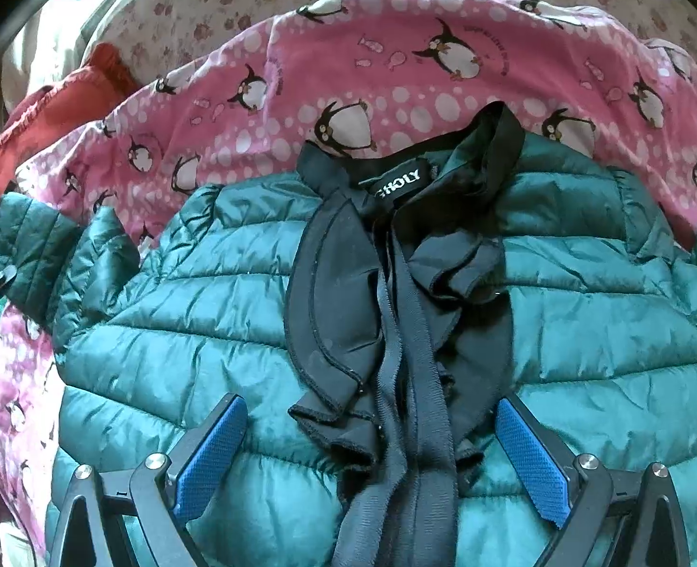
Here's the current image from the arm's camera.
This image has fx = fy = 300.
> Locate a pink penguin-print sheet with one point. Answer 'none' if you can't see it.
(411, 67)
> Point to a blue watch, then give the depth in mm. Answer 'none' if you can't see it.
none
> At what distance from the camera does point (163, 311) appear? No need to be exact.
About 163 mm
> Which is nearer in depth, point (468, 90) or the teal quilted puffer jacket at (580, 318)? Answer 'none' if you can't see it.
The teal quilted puffer jacket at (580, 318)
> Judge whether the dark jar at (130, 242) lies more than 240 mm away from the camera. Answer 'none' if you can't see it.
none
